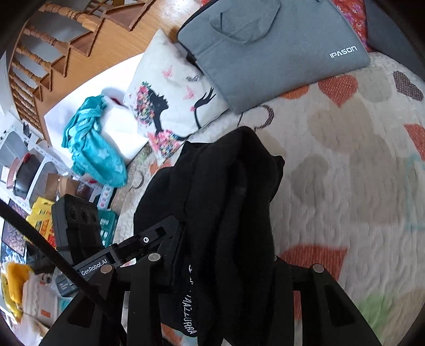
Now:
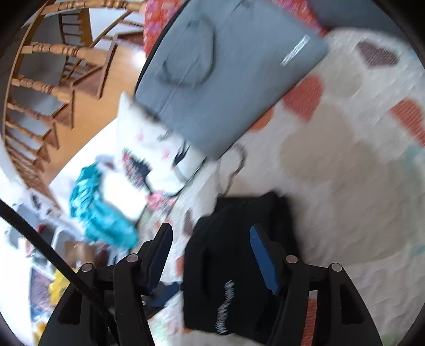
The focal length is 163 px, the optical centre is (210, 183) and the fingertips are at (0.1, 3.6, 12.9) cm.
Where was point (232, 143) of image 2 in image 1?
[260, 103]
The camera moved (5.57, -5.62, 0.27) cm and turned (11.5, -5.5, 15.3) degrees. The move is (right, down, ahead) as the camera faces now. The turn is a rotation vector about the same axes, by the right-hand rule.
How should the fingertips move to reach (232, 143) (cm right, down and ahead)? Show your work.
Same point in image 1: (260, 103)
Lens distortion: too large to triangulate
Depth ≈ 35.1 cm
Right of the camera ≈ 4.9 cm
Down from the camera ≈ -8.7 cm
From the fingertips = (right, down, depth) − fingertips = (4.9, -8.7, 35.1) − (0.1, 3.6, 12.9) = (4.8, -12.3, 22.2) cm
Between the fingers? no
